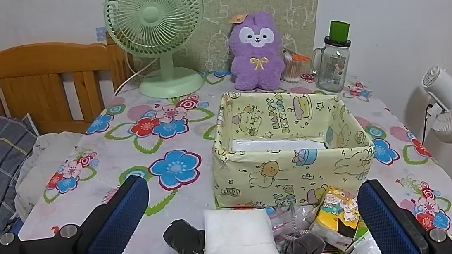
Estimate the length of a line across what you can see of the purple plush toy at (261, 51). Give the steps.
Actual size ≈ 13.3 cm
Opposite edges: (232, 54), (282, 50)
Size in the image = √((282 − 232)² + (54 − 50)²) = 50 px
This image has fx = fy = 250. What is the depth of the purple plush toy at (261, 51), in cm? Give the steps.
Depth = focal length × actual size ÷ size in the image = 250 × 13.3 ÷ 50 = 66.5 cm
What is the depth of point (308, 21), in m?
0.723
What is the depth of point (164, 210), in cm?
30.5
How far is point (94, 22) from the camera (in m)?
0.652
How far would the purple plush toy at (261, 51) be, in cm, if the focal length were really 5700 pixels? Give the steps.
Depth = focal length × actual size ÷ size in the image = 5700 × 13.3 ÷ 50 = 1516.2 cm
